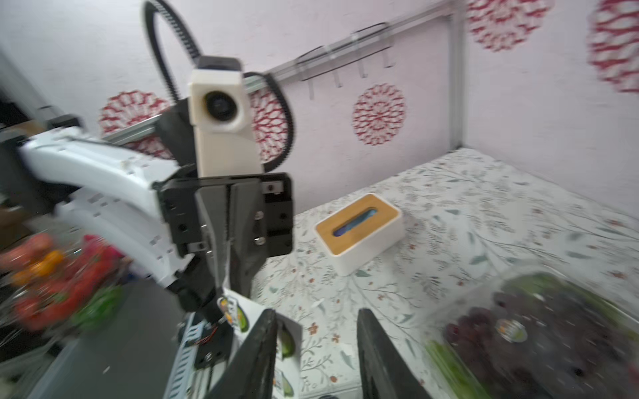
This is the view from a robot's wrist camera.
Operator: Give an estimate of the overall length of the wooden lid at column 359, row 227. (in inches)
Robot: approximately 6.6 inches
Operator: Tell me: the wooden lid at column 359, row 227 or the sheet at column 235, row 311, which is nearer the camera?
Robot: the sheet
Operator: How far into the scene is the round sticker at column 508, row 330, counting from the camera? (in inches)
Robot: approximately 9.6 inches
